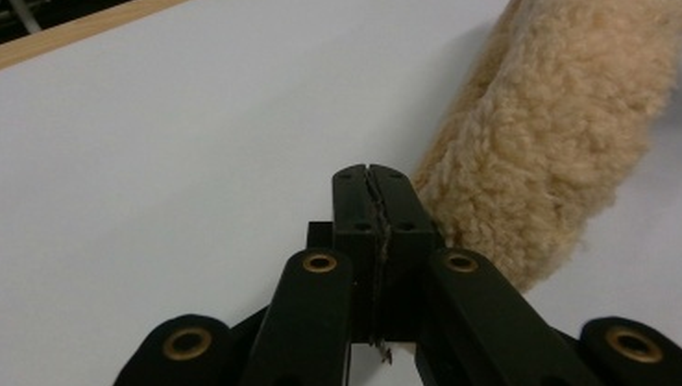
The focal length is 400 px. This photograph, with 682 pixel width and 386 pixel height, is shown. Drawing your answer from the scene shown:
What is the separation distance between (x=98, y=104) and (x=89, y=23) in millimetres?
151

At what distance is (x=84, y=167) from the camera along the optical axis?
0.229 metres

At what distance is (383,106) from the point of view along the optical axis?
10.36 inches

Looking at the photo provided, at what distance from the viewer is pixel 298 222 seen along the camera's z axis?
20.2 centimetres

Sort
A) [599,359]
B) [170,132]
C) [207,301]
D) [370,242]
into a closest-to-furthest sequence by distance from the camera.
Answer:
[599,359] → [370,242] → [207,301] → [170,132]

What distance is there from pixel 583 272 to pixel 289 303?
0.552 feet

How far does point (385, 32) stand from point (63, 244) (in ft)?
0.882

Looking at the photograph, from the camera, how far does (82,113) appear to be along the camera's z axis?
0.858 feet

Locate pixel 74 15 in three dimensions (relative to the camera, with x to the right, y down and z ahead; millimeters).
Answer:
(-1062, -708, 1545)

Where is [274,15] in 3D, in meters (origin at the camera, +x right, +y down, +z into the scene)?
(-0.059, -0.156, 0.349)

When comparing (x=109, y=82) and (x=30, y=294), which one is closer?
(x=30, y=294)

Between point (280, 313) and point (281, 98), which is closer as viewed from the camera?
point (280, 313)

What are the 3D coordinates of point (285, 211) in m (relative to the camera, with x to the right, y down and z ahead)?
(-0.029, 0.009, 0.207)

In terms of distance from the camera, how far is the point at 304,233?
0.198m

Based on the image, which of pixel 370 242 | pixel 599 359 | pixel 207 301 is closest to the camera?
pixel 599 359

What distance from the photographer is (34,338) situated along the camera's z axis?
16.3cm

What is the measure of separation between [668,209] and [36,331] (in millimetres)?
301

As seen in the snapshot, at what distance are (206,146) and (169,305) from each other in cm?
10.2

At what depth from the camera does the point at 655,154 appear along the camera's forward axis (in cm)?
23.2

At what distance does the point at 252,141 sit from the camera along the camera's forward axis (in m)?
0.242

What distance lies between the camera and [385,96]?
27.0 centimetres

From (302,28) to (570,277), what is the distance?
267 millimetres
